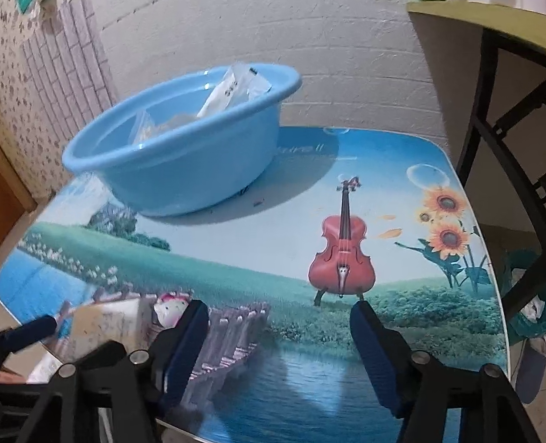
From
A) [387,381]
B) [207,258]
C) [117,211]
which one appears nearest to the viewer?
[387,381]

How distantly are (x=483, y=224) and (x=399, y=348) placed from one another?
3.165 ft

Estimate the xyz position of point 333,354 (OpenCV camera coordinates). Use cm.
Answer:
(3.5, 7.7, 13.7)

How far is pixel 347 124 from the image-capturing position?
2.208 feet

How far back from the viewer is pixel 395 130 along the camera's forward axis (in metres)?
0.638

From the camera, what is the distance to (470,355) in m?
0.115

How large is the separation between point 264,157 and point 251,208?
5.0 cm

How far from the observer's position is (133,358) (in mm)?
70

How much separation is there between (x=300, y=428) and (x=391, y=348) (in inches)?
3.04

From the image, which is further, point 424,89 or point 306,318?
point 424,89

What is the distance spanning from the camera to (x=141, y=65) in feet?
2.167

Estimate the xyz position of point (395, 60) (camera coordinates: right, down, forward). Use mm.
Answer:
(289, -390, 504)

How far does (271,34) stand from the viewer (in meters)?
0.540

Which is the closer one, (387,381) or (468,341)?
(387,381)

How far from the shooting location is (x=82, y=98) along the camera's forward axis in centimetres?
78.9

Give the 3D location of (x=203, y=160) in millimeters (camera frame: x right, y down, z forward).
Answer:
(-52, -46, 193)

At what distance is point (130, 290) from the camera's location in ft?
0.619

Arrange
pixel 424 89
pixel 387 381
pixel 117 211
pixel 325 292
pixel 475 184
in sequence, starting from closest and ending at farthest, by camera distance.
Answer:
pixel 387 381 → pixel 325 292 → pixel 117 211 → pixel 424 89 → pixel 475 184

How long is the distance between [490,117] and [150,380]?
0.684 m

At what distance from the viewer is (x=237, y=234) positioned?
218mm

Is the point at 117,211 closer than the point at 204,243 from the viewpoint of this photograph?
No

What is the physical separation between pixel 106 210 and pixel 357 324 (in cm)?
30.5

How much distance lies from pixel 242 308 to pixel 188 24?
2.410 feet
